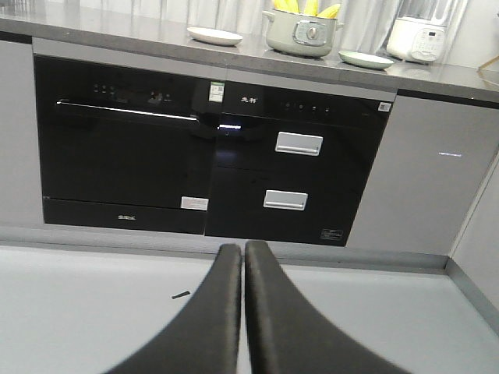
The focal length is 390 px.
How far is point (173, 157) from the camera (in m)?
1.414
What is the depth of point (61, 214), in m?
1.396
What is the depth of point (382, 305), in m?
1.592
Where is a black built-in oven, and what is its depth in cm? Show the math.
Location: (297, 149)
Edges: (215, 158), (367, 176)
Apparent size = √((367 − 215)² + (176 − 158)²) = 153 px
True size ≈ 60.1 cm
Distance from the camera = focal length × true size / apparent size = 390 × 60.1 / 153 = 153.2 cm
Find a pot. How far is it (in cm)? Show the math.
Location: (299, 34)
Edges: (268, 29), (333, 39)
Apparent size = √((333 − 268)² + (39 − 29)²) = 66 px
True size ≈ 24.7 cm
Distance from the camera = focal length × true size / apparent size = 390 × 24.7 / 66 = 146.0 cm
